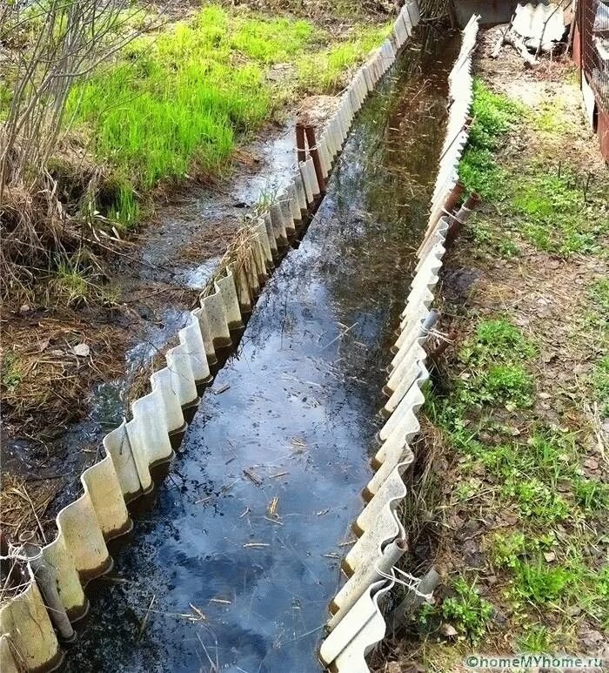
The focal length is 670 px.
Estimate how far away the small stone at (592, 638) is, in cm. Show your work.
Opposite edges: (580, 639), (607, 639)
Real size ≈ 15.7 cm
Size in the image = 607 − 580 = 27 px
Depth = focal length × real size ÷ size in the image = 670 × 15.7 ÷ 27 = 389.6 cm
